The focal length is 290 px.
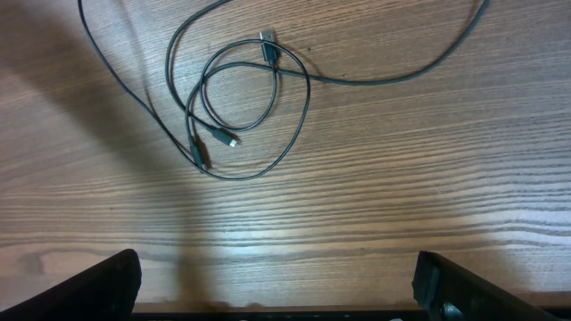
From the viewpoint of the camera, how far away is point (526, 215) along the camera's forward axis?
30.3 centimetres

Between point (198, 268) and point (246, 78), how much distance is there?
276 millimetres

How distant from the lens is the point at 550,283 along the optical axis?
320 mm

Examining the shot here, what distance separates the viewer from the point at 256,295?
0.408m

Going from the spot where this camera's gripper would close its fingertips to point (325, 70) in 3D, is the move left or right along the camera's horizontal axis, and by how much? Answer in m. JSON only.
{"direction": "right", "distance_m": 0.044}

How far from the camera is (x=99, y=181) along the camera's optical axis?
40.4cm

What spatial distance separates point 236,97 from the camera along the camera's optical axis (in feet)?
1.079

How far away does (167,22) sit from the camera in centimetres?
32.0

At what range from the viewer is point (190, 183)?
375 mm

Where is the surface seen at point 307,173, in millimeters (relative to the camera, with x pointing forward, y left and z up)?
(339, -29, -16)

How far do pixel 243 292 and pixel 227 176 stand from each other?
176 millimetres

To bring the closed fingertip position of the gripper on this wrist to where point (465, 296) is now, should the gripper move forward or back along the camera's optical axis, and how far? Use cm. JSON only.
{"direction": "back", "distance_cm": 2.2}

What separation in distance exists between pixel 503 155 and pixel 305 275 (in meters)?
0.265

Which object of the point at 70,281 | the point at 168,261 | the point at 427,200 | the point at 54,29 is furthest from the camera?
the point at 168,261

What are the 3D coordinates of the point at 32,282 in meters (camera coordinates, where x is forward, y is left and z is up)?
(0.499, 0.436, -0.213)

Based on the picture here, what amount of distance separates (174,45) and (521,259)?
0.456 m

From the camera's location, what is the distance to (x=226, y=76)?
32.4 centimetres

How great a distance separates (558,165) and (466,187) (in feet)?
0.275

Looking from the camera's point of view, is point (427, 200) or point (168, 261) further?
point (168, 261)

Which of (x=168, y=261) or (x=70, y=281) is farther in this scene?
(x=168, y=261)

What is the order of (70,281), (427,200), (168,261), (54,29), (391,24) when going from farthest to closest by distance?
1. (168,261)
2. (54,29)
3. (427,200)
4. (391,24)
5. (70,281)

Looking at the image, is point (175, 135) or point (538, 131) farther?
point (175, 135)

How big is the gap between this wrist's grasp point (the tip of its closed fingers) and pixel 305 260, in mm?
297

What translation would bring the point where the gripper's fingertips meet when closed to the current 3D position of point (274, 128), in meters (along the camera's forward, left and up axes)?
(0.236, 0.009, 0.070)

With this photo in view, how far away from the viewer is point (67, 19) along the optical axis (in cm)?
34.3

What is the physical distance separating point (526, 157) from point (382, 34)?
0.624ft

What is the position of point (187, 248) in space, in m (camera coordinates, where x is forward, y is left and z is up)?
(0.407, 0.134, -0.125)
